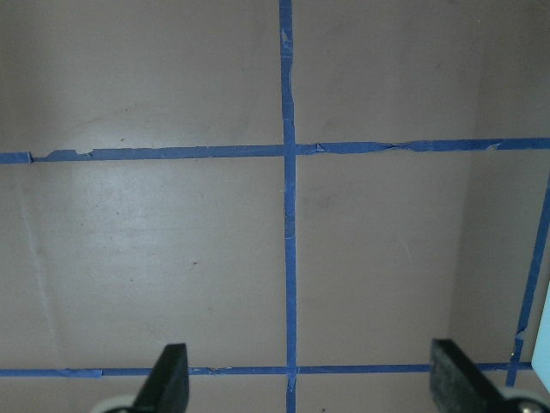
1. Between the spot at pixel [496, 300] and the spot at pixel [375, 42], which is further from where the shot was taken?
A) the spot at pixel [375, 42]
B) the spot at pixel [496, 300]
B)
2. The spot at pixel [436, 30] or the spot at pixel [396, 312]: which one is nearer the camera?
A) the spot at pixel [436, 30]
B) the spot at pixel [396, 312]
A)
3. For this image, determine the depth of the spot at pixel [152, 99].
A) 68cm
B) 34cm
C) 137cm
D) 274cm
B)
4. How far off is the spot at pixel [228, 379] from whoever took this picture?
A) 44cm
B) 188cm
C) 91cm
A)
5. The spot at pixel [496, 300] from the spot at pixel [235, 117], distance?
A) 31cm
B) 58cm
A)
